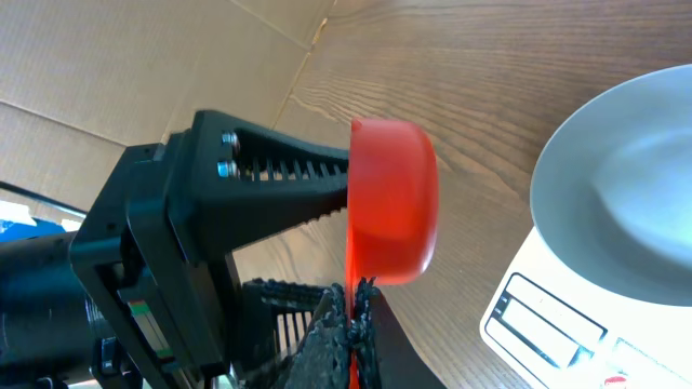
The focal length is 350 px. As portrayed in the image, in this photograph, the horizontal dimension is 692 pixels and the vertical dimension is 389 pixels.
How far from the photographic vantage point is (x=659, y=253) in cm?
19.1

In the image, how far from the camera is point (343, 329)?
0.077 meters

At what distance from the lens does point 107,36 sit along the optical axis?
0.674 meters

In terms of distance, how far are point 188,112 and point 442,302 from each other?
2.265 feet

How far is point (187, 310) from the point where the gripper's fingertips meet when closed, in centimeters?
4.6

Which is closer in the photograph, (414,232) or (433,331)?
(414,232)

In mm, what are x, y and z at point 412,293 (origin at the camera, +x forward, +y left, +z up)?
(363, -72, -104)

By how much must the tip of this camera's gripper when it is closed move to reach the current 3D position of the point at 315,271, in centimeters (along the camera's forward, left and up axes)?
(42.3, 4.0, -8.2)

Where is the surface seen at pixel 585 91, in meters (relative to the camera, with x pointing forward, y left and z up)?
(0.289, -0.202, 0.084)

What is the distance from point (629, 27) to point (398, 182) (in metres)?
0.305

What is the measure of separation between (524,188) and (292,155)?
24.7 cm

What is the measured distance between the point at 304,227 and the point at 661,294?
1.557 ft

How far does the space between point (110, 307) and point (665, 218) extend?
0.263 meters

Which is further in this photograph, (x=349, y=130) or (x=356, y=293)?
(x=349, y=130)

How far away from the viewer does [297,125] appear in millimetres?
756

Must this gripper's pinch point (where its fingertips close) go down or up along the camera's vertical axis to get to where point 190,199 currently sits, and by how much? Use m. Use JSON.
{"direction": "up", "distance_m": 0.033}

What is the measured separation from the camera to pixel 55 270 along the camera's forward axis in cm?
11.4

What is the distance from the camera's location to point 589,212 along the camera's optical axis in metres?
0.219

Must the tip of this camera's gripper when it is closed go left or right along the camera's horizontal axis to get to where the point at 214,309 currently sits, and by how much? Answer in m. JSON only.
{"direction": "left", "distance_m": 0.043}

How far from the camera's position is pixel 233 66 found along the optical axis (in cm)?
78.8

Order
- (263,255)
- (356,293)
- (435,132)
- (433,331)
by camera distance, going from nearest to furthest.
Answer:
1. (356,293)
2. (433,331)
3. (435,132)
4. (263,255)

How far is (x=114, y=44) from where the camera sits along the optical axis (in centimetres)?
68.3

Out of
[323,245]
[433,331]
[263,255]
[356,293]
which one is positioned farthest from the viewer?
[263,255]

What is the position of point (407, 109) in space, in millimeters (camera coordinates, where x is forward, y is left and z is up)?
(473, -87, 112)

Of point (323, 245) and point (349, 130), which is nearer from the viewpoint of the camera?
point (323, 245)

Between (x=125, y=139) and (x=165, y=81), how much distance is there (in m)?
0.153

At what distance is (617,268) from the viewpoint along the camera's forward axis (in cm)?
19.3
